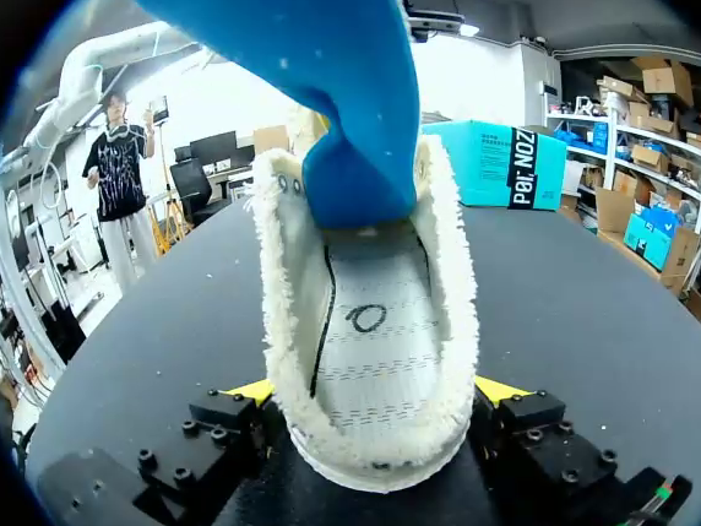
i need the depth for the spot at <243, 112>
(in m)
2.830 meters
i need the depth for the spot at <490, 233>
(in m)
0.280 meters
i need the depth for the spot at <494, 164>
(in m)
0.346 meters
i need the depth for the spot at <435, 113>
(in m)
2.696 meters
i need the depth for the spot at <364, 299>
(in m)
0.123 meters
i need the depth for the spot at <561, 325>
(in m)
0.130 meters
